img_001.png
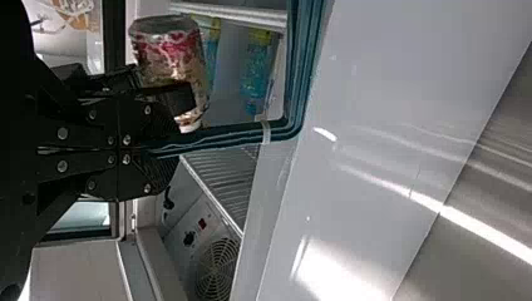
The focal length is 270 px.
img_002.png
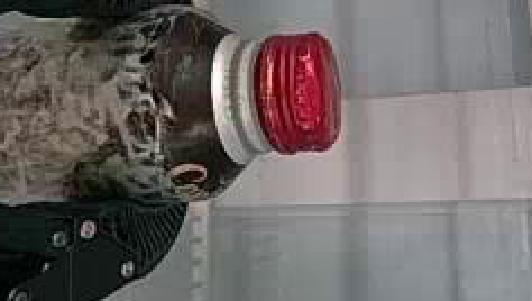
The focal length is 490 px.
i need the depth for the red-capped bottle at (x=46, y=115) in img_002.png around 0.145 meters
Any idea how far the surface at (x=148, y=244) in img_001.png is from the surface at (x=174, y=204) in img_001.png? around 0.093 meters
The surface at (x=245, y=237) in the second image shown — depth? around 0.433 meters
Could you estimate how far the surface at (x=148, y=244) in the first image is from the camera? around 0.567 meters
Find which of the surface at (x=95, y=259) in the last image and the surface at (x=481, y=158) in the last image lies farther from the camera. the surface at (x=481, y=158) in the last image
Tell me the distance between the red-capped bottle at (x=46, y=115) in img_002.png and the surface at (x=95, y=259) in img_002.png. around 0.042 meters
